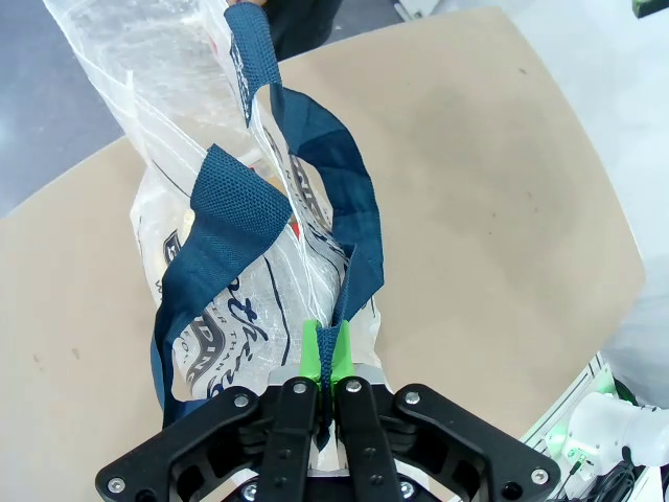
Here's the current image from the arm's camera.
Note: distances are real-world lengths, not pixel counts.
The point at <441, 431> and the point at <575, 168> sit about 0.658 m from each other.
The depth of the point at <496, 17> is 0.578 m.
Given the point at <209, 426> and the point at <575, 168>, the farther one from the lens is the point at <575, 168>.
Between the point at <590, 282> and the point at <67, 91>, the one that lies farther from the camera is the point at <67, 91>.
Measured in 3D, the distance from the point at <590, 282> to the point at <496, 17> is 0.523 m.
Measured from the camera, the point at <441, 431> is 0.092 m away.
